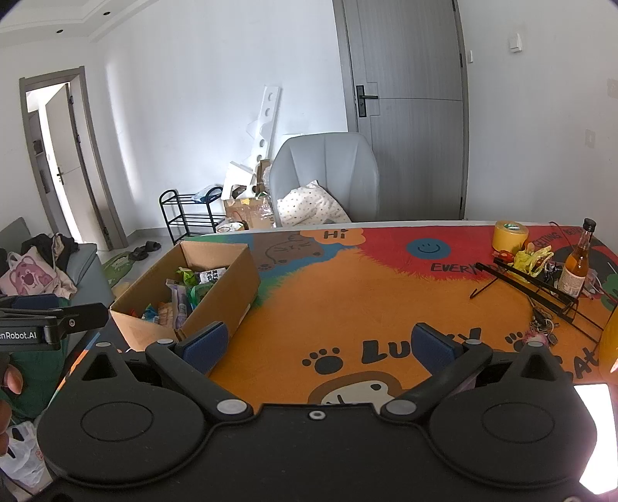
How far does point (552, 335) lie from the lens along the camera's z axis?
31.1 cm

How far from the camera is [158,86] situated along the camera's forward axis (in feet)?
6.235

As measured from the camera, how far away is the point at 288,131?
1.981 m

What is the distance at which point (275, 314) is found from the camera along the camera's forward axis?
0.457 metres

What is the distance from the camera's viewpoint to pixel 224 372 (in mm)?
359

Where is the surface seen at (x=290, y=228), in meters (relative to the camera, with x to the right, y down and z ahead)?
(-0.070, -0.068, 0.739)

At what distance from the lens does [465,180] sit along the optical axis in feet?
6.266

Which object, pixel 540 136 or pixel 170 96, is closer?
pixel 540 136

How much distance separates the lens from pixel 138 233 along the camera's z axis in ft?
8.801

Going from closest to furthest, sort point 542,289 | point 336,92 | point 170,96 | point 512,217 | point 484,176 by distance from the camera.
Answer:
point 542,289 → point 512,217 → point 484,176 → point 336,92 → point 170,96

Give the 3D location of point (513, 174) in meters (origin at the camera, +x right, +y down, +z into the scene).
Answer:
(0.949, -0.389, 1.122)

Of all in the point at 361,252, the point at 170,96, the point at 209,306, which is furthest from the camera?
the point at 170,96

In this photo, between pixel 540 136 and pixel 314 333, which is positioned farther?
pixel 540 136

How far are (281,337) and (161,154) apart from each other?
249.4 cm

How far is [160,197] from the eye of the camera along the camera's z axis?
223.5cm

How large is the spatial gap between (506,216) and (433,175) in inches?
31.52

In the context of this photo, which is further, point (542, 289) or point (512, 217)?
point (512, 217)

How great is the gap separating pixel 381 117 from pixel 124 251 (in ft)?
8.723

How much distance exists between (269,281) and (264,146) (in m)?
1.691

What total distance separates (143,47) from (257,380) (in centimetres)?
283.8

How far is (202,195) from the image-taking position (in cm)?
201.5

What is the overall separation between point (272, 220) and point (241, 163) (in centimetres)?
55.9

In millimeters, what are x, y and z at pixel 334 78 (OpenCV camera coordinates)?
(115, -1220, 1732)
